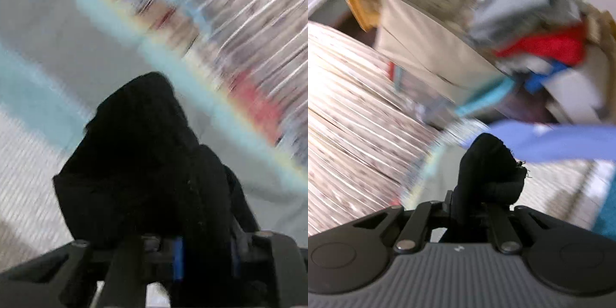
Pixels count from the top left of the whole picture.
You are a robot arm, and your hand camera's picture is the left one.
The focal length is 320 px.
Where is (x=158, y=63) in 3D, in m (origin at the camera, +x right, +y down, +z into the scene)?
(0.006, -0.204, 0.708)

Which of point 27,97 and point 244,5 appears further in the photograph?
point 244,5

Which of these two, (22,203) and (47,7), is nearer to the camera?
(22,203)

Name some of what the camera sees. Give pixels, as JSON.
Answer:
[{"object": "pants", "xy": [153, 169]}, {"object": "light blue band", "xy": [37, 91]}]

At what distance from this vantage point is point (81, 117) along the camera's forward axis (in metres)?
0.534

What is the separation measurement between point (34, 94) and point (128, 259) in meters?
0.471

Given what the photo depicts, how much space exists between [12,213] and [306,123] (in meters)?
1.393

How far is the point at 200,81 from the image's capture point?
30.38 inches

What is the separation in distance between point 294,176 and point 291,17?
0.699 meters

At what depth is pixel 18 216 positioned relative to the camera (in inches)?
14.51

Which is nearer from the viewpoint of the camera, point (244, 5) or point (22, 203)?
point (22, 203)

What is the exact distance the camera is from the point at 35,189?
415mm

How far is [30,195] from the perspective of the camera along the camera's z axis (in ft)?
1.323

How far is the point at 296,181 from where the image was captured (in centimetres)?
81.9

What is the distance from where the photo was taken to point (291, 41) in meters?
1.179

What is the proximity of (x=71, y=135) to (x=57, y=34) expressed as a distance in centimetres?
20.5

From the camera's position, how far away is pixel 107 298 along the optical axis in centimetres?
6.8

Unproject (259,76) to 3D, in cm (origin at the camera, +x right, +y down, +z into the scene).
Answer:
(44.8, -33.8, 130.3)
